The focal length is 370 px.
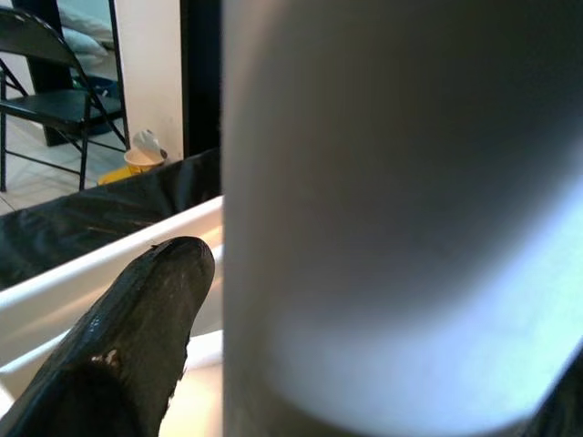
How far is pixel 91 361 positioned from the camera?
5.7cm

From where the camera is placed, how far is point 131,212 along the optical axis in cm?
43.6

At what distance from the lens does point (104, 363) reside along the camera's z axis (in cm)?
5.7

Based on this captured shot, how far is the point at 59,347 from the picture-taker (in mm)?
61

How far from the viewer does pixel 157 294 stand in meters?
0.070
